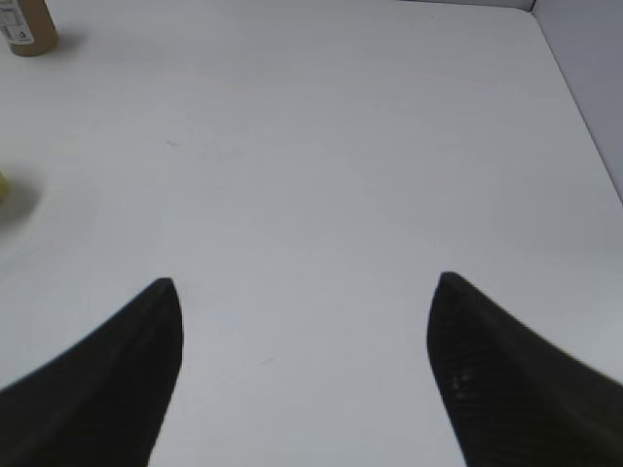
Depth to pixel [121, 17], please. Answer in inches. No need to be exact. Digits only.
22
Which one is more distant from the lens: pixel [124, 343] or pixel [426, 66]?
pixel [426, 66]
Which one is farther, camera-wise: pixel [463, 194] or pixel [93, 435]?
pixel [463, 194]
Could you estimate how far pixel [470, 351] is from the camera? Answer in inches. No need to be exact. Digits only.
4
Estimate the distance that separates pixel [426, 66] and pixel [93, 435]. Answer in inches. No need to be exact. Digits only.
21
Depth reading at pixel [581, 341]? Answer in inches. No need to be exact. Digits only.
13
